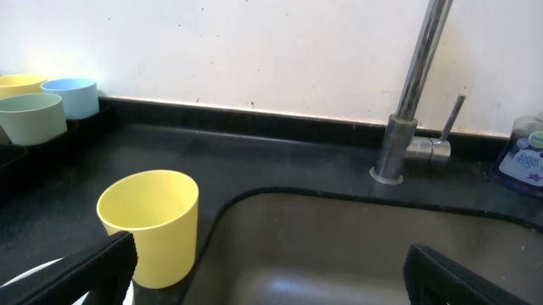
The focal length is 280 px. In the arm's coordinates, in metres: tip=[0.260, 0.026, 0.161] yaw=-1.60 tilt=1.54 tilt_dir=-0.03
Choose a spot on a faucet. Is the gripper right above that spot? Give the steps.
Faucet: pixel (417, 93)
Where the gripper would land: below the image
Error right in the image ≈ 0.185 m
Error up in the image ≈ 0.290 m
Image right, in the arm's axes = (cos(yaw), sin(yaw)) = (cos(-1.60), sin(-1.60)) = (-0.029, -1.000)
Image up, in the arm's axes = (-sin(yaw), cos(yaw)) = (1.000, -0.029)
Move = error right × image right + error up × image up = 0.185 × (-0.029, -1.000) + 0.290 × (1.000, -0.029) = (0.285, -0.193) m
Target = tip + move = (0.260, 0.026) + (0.285, -0.193) = (0.545, -0.167) m
Length of the move = √(0.285² + (-0.193)²) = 0.344 m
Lined up (within 0.02 m)? 0.344 ≥ 0.02, so no
